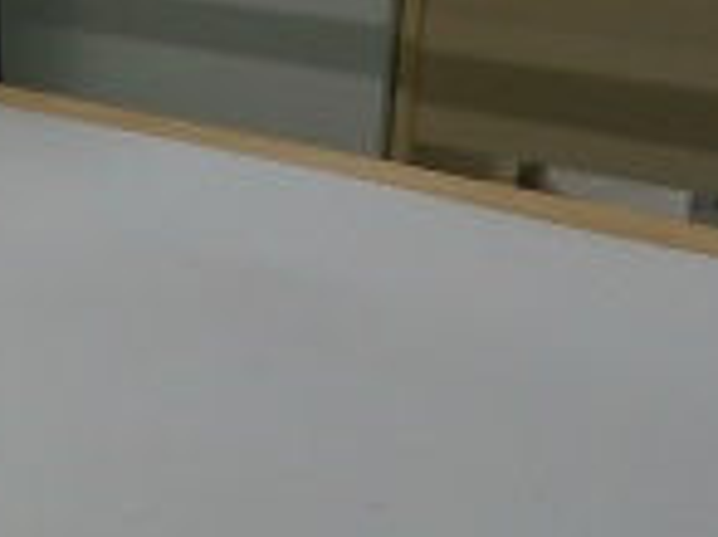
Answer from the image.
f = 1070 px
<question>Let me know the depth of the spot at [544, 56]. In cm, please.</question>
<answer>149.5</answer>
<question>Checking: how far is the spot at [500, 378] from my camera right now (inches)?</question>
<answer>12.8</answer>
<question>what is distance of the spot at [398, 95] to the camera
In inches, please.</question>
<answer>62.1</answer>
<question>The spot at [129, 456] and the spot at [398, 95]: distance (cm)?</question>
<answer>134.6</answer>
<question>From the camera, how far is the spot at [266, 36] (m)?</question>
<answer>1.619</answer>
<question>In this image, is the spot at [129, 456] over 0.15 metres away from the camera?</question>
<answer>yes</answer>
